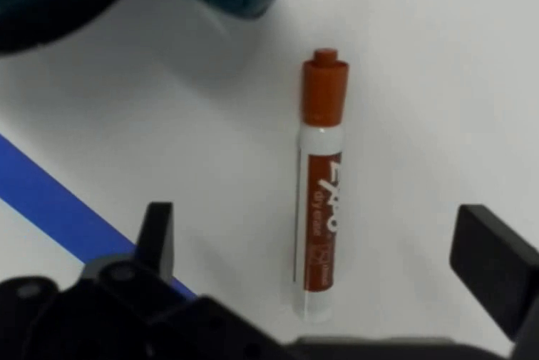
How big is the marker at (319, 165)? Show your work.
Real size ≈ 12.2 cm
Opposite edges: (310, 321), (327, 48)
Size in pixels = sqrt((327 - 310)^2 + (321 - 48)^2) = 274 px
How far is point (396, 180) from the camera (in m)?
0.226
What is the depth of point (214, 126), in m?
0.215
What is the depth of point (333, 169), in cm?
21.0
